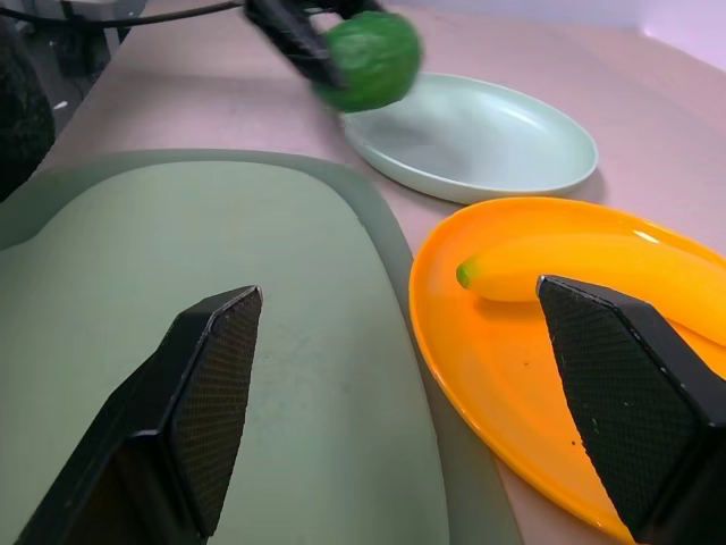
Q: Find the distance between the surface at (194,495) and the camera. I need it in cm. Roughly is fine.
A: The distance between the lens and the surface at (194,495) is 6 centimeters.
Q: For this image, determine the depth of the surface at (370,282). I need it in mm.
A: The camera is separated from the surface at (370,282) by 223 millimeters.
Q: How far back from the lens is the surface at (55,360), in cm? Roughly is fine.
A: The estimated depth of the surface at (55,360) from the camera is 18 centimeters.
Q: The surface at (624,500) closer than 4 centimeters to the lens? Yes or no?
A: No.
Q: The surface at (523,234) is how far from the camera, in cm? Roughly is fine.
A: The depth of the surface at (523,234) is 26 centimeters.
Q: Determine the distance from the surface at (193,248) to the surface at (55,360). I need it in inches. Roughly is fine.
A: The straight-line distance between the surface at (193,248) and the surface at (55,360) is 3 inches.
